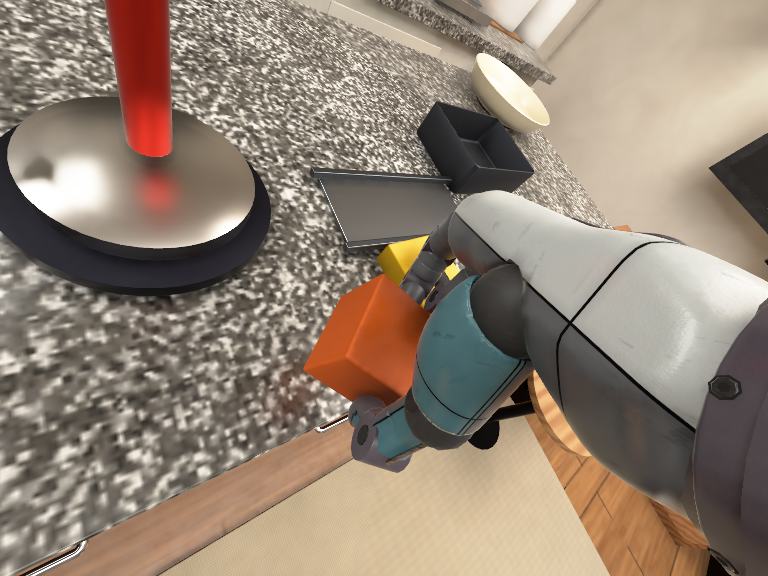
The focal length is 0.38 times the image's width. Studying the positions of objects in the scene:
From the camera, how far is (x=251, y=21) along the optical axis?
456mm

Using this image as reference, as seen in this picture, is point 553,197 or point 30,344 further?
point 553,197

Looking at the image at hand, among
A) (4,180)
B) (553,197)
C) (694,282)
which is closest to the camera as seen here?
(694,282)

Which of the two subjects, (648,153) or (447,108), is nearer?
(447,108)

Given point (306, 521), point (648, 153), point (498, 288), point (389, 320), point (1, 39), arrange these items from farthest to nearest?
point (648, 153) > point (306, 521) > point (1, 39) > point (389, 320) > point (498, 288)

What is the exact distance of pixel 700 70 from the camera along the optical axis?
72.00 inches

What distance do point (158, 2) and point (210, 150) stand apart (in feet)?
0.39

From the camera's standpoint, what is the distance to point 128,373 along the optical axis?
0.20 metres

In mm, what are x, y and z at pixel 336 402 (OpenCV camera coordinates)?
(-39, 94, 259)

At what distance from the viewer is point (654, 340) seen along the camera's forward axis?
0.06 meters

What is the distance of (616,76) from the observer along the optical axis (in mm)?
2126

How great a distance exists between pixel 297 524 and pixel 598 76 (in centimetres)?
307.7

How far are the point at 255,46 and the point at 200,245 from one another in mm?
366

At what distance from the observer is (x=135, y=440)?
189 mm

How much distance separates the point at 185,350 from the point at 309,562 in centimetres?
102.6

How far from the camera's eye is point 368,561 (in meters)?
0.99

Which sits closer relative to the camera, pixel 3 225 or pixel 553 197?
pixel 3 225

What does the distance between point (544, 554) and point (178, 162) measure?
1.79 metres

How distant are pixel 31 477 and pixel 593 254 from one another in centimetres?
27.1

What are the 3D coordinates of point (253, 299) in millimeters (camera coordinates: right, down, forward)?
(-110, 10, 265)

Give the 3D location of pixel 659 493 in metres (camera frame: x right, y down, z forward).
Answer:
(0.053, 0.040, 0.060)

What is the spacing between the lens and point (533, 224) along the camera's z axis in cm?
9.8

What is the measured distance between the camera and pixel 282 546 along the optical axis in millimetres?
902
